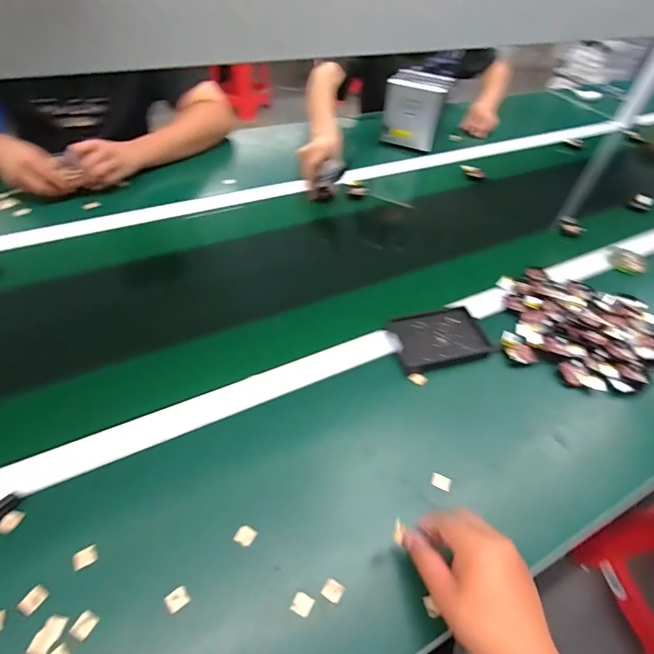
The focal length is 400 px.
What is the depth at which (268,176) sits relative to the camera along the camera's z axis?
105.7 centimetres

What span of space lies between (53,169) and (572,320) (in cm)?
94.3

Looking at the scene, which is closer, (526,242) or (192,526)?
(192,526)

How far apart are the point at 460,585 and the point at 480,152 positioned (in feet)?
3.373

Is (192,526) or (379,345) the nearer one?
(192,526)

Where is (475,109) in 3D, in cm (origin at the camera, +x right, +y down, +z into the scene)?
(41.8, -61.2, 112.0)

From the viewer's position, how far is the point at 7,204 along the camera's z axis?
0.744 meters

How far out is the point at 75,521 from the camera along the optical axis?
40.6 centimetres

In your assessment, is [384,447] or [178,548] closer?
[178,548]

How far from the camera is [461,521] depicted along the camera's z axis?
35.7 cm

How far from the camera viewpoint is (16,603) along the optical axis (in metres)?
0.361

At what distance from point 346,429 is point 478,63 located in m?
1.312

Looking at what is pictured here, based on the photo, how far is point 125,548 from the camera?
392 mm

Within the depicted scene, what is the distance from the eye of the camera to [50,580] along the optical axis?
37.3 centimetres

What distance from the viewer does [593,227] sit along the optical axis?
875mm

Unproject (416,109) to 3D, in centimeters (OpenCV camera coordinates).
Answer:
(21.8, -52.8, 96.6)

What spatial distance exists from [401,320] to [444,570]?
335mm

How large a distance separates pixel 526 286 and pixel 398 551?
483mm

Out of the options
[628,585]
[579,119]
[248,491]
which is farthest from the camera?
[579,119]

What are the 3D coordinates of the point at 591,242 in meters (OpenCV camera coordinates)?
(0.565, -0.180, 0.851)

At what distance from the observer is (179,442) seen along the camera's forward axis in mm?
455

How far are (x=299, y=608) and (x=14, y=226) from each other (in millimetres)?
787

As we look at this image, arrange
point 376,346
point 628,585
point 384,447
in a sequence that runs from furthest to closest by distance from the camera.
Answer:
point 628,585 > point 376,346 > point 384,447
